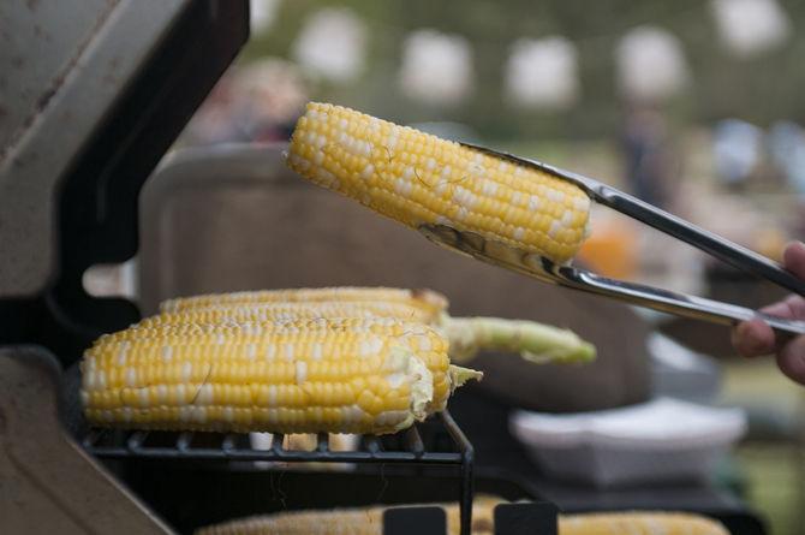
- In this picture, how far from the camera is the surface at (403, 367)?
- 24.0 inches
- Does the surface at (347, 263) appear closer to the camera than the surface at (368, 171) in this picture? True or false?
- false
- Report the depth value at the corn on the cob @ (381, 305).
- 28.3 inches
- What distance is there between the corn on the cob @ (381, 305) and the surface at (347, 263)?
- 14.1 inches
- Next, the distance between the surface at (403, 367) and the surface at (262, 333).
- 2.5 inches
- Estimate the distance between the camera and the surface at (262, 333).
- 24.6 inches
